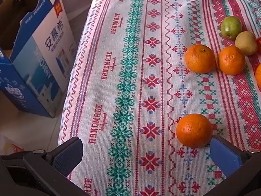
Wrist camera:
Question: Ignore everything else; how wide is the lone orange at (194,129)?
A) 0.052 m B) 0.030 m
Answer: B

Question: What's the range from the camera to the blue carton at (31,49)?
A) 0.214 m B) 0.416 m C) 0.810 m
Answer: B

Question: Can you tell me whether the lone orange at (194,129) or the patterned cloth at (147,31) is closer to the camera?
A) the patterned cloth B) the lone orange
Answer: B

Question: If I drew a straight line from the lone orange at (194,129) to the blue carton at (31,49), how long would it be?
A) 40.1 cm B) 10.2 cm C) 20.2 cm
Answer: A

